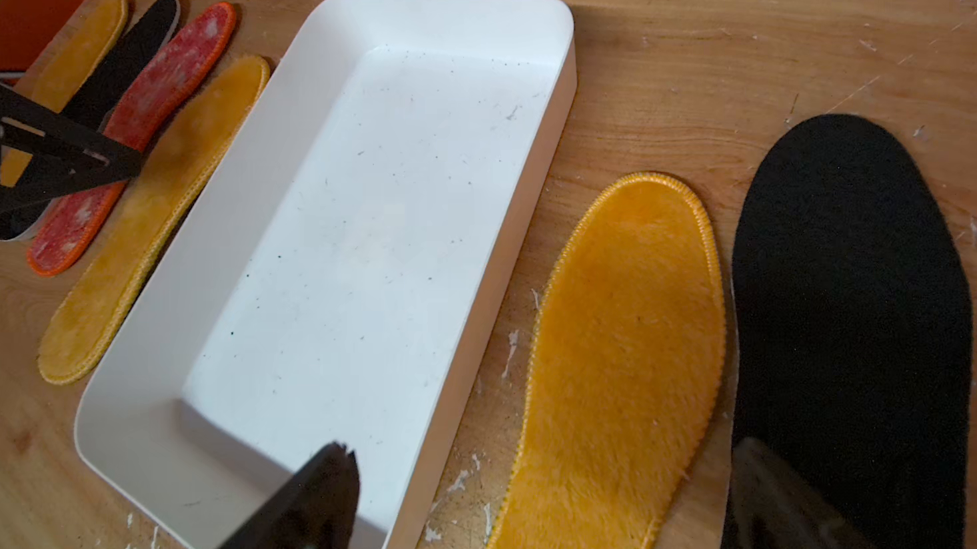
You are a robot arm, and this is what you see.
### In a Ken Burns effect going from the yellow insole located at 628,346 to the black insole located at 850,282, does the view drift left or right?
Right

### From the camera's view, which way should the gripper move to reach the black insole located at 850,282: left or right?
Right

